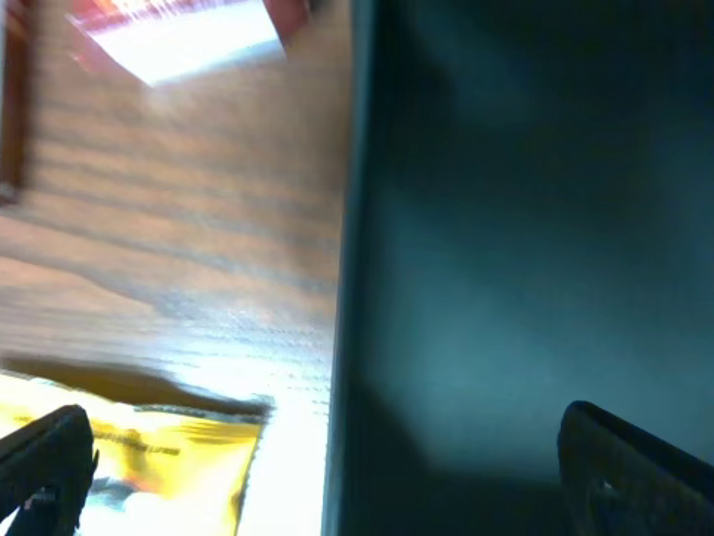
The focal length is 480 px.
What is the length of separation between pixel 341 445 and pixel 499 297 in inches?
3.11

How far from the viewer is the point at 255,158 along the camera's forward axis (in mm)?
177

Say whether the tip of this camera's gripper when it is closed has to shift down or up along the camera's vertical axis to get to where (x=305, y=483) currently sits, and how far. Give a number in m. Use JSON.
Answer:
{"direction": "down", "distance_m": 0.046}

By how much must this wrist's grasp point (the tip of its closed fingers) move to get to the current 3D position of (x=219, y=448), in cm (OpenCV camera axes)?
(-4.0, 2.8, 6.9)

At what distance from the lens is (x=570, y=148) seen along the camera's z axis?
0.17m

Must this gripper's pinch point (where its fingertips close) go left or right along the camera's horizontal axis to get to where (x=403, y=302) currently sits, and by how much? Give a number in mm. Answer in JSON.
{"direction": "right", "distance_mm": 24}

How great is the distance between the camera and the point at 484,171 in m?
0.17

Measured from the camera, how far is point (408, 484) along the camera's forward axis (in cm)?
17.8

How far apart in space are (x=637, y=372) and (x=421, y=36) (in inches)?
5.53

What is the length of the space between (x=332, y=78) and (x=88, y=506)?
0.17m

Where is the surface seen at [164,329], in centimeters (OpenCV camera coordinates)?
(-7.4, 2.4, 18.0)

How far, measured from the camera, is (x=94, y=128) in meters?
0.18

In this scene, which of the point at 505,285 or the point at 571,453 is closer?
the point at 571,453

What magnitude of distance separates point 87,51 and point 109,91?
0.060ft

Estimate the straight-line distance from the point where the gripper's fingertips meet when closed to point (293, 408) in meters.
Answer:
0.09

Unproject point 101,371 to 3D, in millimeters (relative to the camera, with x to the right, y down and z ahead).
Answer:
(-100, 40, 181)

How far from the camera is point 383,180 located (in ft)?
0.57

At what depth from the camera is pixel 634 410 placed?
0.577ft

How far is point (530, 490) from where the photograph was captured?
17.7 cm

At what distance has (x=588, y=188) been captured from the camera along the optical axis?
0.573 feet

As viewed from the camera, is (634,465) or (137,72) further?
(137,72)

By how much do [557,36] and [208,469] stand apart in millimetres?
193

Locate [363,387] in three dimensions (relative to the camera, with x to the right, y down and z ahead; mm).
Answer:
(2, 44, 178)

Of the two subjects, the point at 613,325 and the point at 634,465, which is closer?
the point at 634,465

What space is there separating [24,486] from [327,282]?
11.8 cm
